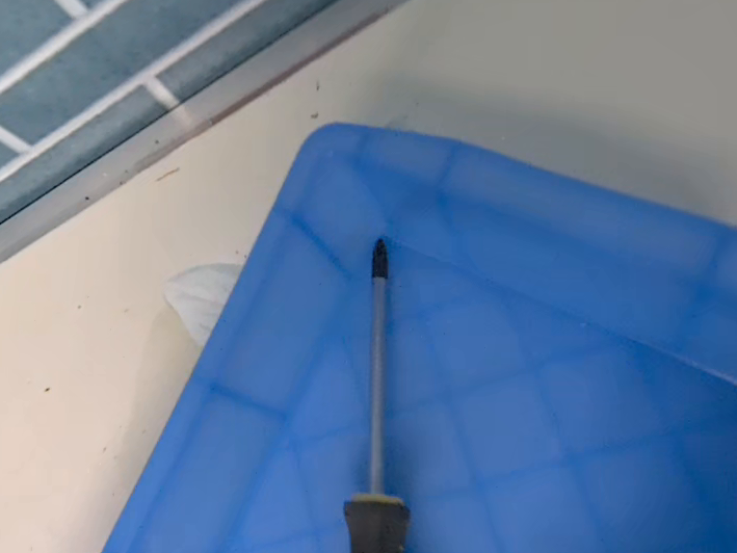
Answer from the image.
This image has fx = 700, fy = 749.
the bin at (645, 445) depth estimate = 21 cm
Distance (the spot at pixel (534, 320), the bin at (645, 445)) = 4 cm
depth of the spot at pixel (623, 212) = 17 cm
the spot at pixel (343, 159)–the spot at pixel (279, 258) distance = 3 cm
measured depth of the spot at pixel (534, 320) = 22 cm
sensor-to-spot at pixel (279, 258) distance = 20 cm
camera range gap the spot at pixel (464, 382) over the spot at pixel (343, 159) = 4 cm
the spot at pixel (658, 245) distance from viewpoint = 17 cm
